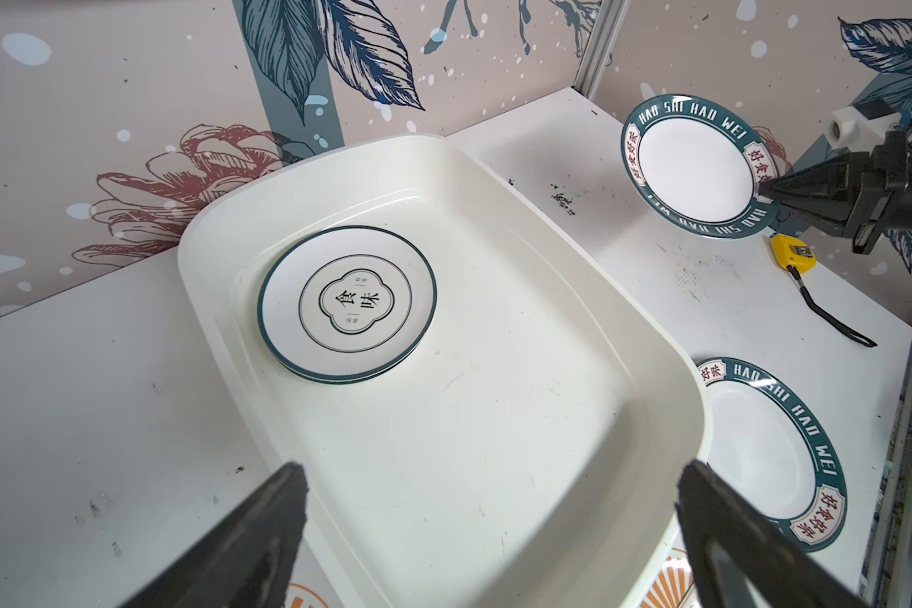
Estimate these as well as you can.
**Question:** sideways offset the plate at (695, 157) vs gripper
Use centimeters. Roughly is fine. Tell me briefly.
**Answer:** Close to 24 centimetres right.

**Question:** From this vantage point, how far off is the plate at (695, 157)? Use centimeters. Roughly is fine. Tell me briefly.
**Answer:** Looks like 44 centimetres.

